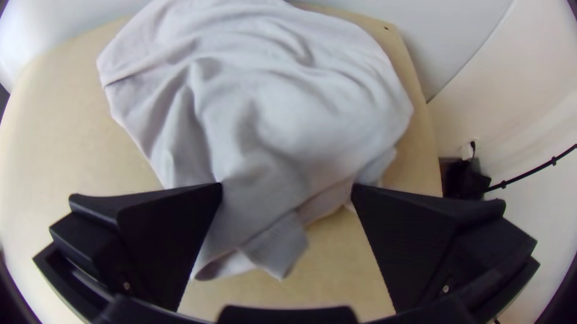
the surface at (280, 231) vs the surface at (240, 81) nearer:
the surface at (280, 231)
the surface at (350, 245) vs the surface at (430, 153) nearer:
the surface at (350, 245)
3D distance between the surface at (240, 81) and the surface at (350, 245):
13 cm
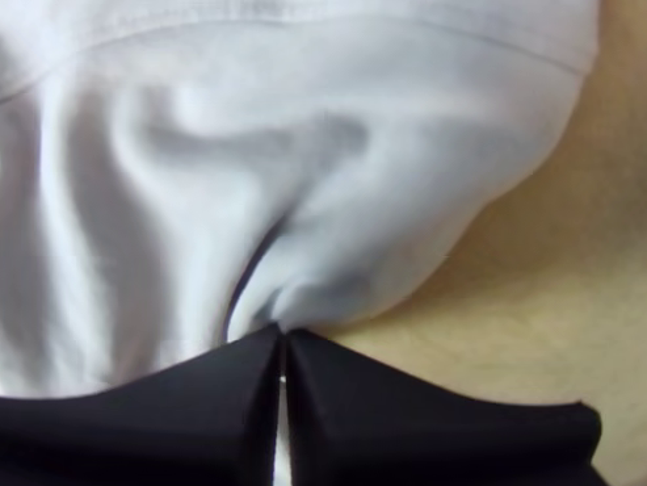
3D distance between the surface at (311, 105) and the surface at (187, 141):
3 cm
